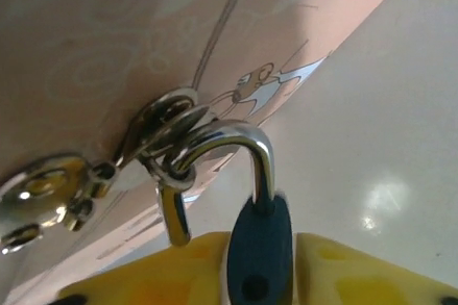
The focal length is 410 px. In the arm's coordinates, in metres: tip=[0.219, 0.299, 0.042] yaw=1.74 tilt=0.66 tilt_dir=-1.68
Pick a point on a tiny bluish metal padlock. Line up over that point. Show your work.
Tiny bluish metal padlock: at (260, 248)
Spot straight below the gripper: (327, 199)
Offset right in the image ≈ 0.009 m, ignoring height (the point only appears left of the landing spot because of the viewpoint)
Offset up in the image ≈ 0.014 m, ignoring height (the point only appears below the landing spot because of the viewpoint)
Image right, in the arm's axes = (cos(yaw), sin(yaw)) = (cos(1.74), sin(1.74)) = (-0.168, 0.986)
Image up, in the arm's axes = (-sin(yaw), cos(yaw)) = (-0.986, -0.168)
Move = offset right × image right + offset up × image up = 0.009 × (-0.168, 0.986) + 0.014 × (-0.986, -0.168) = (-0.015, 0.007) m
Goal = tip + move = (0.219, 0.299) + (-0.015, 0.007) = (0.204, 0.306) m
Distance to move = √((-0.015)² + 0.007²) = 0.017 m
Lined up already (within 0.02 m)? 0.017 < 0.02, so yes
